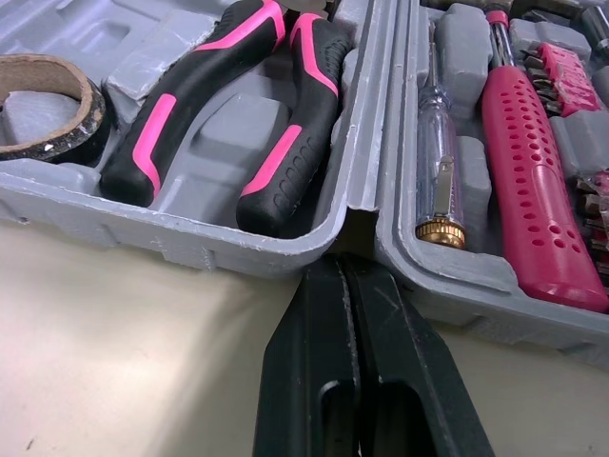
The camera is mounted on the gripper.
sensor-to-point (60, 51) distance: 12.1 centimeters.
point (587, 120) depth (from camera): 12.7 centimeters.
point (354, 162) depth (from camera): 9.7 centimeters.
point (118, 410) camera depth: 7.7 centimeters.
